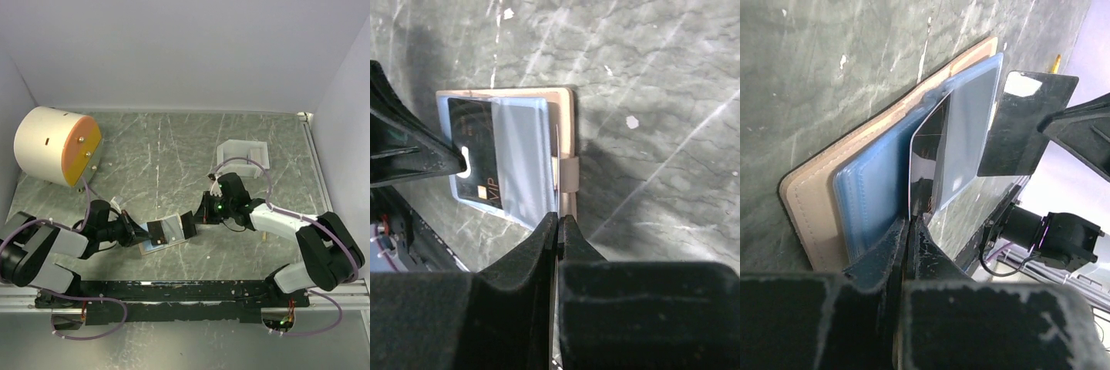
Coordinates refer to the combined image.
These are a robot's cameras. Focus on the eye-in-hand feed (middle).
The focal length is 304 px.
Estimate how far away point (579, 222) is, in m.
0.20
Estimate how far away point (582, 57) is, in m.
0.17
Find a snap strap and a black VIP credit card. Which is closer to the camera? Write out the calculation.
Snap strap: at (569, 173), depth ≈ 18.6 cm
Black VIP credit card: at (476, 117), depth ≈ 23.0 cm
Depths: 18.6 < 23.0
Closer: snap strap
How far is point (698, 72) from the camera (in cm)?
13.2
